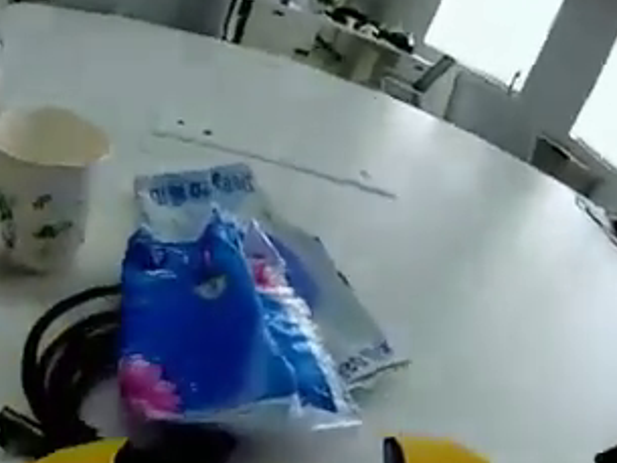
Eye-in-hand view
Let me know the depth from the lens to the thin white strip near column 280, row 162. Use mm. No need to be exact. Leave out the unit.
459
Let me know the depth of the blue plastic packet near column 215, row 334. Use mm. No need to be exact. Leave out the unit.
178
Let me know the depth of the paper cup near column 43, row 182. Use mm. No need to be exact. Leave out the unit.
175
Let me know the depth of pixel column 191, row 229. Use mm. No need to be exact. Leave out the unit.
287
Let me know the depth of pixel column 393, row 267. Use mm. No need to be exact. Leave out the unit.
377
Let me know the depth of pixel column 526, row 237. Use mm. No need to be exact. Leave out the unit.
626
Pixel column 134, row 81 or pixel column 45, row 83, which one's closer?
pixel column 45, row 83
